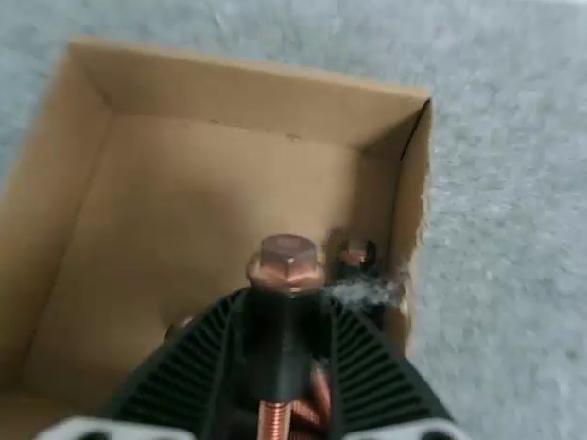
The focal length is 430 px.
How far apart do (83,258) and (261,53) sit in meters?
0.139

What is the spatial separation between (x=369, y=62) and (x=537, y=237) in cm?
12.2

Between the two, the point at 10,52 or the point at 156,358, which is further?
the point at 10,52

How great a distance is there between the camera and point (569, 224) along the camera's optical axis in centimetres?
19.4

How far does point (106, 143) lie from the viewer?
0.704 feet

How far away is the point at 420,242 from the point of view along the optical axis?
0.146m

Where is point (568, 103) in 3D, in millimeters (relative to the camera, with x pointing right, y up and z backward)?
(139, 59, -212)

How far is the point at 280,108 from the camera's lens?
19.0cm

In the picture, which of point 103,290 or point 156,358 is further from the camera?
point 103,290

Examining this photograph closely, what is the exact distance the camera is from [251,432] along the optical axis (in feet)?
0.506

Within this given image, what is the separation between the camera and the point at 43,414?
6.62 inches

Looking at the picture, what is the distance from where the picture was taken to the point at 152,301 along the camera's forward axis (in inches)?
7.66

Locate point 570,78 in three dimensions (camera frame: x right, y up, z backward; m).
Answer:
(0.143, 0.073, -0.216)

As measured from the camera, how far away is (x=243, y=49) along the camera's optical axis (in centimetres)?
23.6

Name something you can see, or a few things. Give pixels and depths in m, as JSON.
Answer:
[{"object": "copper bolt", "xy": [285, 262], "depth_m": 0.108}, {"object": "black sleeve", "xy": [275, 358], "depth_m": 0.111}]

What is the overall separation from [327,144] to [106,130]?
0.109 metres

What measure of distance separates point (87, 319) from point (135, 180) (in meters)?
0.068

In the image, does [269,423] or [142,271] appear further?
[142,271]
